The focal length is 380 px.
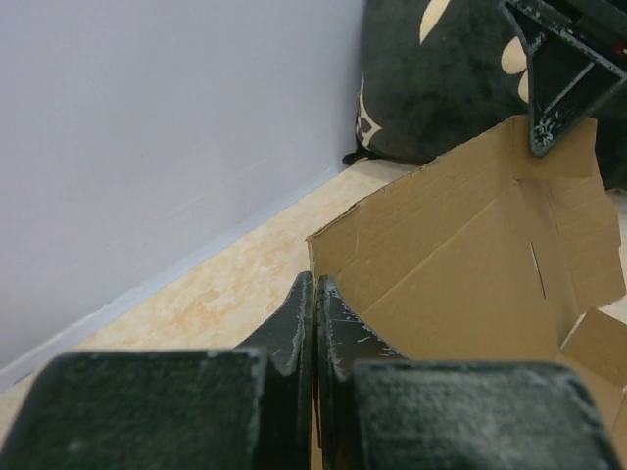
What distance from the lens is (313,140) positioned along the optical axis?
2.390ft

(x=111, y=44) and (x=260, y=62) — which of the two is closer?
(x=111, y=44)

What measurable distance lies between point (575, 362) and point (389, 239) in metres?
0.292

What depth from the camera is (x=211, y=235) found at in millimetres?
660

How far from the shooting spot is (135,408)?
0.031 m

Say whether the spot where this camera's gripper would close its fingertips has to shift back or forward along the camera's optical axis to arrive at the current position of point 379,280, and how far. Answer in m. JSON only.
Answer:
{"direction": "forward", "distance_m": 0.049}

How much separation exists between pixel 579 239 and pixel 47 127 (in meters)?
0.591

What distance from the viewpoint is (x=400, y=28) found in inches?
23.88

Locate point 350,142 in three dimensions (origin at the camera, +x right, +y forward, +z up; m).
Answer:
(0.066, 0.794, 0.193)

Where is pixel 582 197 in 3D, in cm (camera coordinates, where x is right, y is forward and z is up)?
(23.6, 33.8, 3.4)

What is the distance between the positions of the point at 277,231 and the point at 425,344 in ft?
1.489

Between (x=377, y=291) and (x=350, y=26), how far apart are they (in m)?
0.630

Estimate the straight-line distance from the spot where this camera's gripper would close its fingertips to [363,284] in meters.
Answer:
0.047

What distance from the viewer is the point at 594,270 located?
0.370m

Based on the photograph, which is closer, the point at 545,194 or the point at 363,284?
the point at 363,284

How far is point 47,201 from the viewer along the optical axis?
1.574 feet

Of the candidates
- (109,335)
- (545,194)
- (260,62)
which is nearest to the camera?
(545,194)

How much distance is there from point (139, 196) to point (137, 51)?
0.194 m

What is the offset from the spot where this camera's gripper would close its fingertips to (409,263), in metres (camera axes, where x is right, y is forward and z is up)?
(0.050, 0.066, 0.003)

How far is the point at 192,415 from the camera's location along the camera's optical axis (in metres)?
0.031

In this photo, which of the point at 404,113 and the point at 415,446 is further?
the point at 404,113

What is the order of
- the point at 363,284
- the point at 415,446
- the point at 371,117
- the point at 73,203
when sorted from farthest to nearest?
the point at 371,117 → the point at 73,203 → the point at 363,284 → the point at 415,446

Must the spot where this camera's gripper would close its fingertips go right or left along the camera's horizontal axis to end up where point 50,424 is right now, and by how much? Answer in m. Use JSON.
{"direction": "left", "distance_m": 0.022}

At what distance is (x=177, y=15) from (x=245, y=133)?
191 millimetres

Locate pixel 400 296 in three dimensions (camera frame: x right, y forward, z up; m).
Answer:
(0.045, 0.209, -0.033)

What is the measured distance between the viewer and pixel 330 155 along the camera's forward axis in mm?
773

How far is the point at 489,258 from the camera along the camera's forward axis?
0.277 metres
